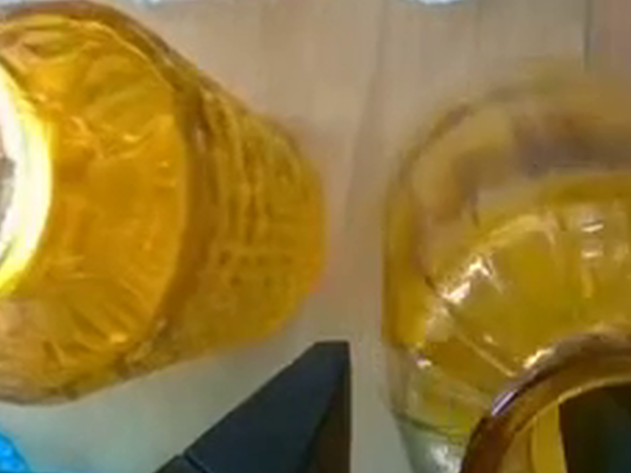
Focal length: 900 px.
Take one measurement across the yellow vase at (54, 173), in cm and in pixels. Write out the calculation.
Physical size ≈ 6.5 cm
Opposite edges: (2, 10), (119, 378)
Size in the image = sqrt((119 - 2)^2 + (378 - 10)^2) = 386 px
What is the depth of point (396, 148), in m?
0.218
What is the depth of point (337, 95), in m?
0.223
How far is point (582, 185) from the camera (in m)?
0.111
